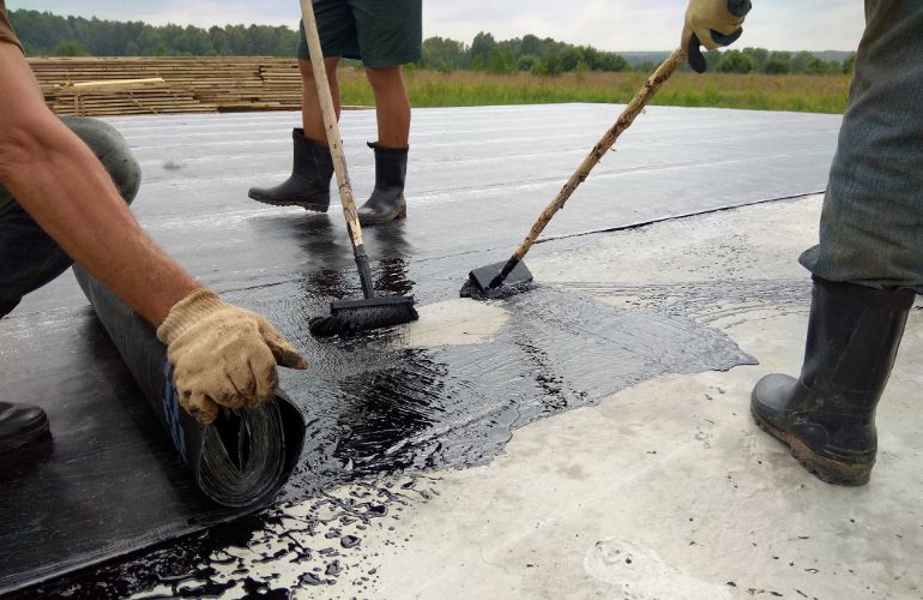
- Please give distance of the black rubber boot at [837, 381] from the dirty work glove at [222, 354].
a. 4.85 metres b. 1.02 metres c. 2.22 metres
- b. 1.02 metres
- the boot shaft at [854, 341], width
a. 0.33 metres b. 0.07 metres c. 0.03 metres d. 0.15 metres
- d. 0.15 metres
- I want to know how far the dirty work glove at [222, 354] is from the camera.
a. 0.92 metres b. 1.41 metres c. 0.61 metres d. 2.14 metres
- b. 1.41 metres
